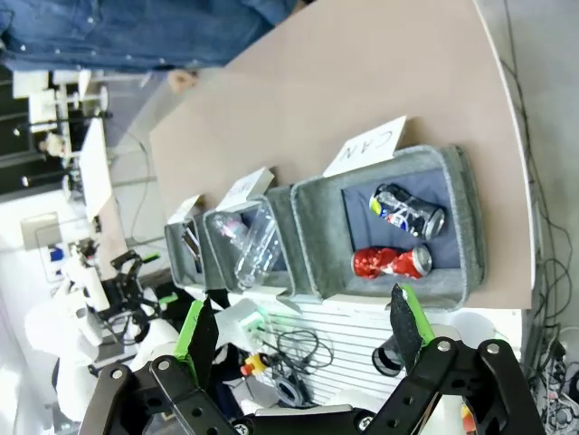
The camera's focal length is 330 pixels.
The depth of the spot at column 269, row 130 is 72.7 cm.
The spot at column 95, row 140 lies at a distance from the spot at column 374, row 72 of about 216.2 cm.
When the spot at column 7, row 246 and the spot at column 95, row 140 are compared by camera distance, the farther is the spot at column 7, row 246.
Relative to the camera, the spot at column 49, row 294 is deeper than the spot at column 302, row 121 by 386.1 cm.
